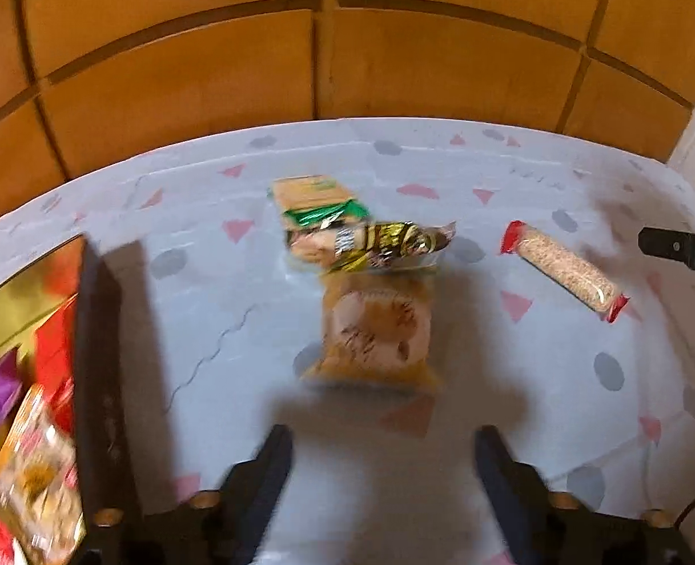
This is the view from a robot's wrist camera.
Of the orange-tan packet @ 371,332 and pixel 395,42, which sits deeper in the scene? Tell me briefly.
I'd go with pixel 395,42.
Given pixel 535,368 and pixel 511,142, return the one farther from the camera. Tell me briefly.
Pixel 511,142 is the farther one.
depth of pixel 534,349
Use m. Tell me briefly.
It's 0.204 metres away.
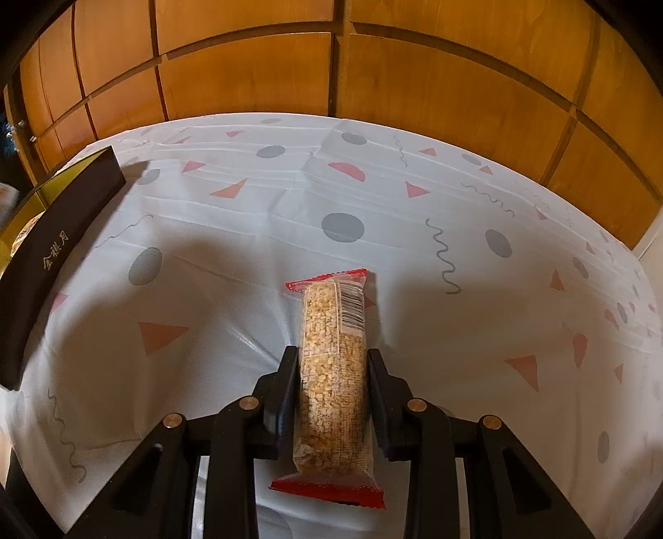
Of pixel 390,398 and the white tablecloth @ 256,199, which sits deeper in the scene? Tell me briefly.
I'd go with the white tablecloth @ 256,199.
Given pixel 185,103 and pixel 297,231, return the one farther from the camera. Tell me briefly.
Pixel 185,103 is the farther one.
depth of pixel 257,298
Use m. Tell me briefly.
It's 0.139 metres away.
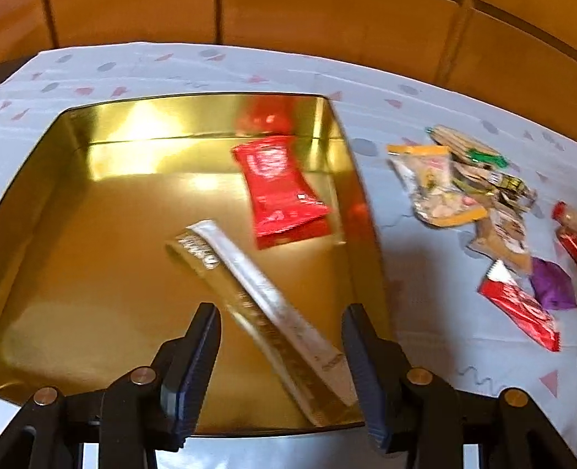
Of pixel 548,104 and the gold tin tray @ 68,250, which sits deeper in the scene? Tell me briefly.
I'd go with pixel 548,104.
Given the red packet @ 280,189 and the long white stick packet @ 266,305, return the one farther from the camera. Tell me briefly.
The red packet is the farther one.
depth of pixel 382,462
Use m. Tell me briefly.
It's 0.165 metres away.
